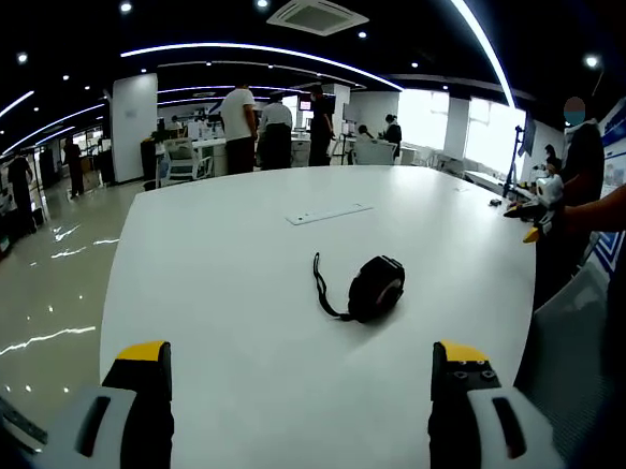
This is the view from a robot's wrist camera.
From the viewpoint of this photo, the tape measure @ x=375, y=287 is 28cm away.
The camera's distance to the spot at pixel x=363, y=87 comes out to 602cm.
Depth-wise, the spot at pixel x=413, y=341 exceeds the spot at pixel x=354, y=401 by 7cm.
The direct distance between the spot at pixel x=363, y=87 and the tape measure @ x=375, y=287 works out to 763cm.
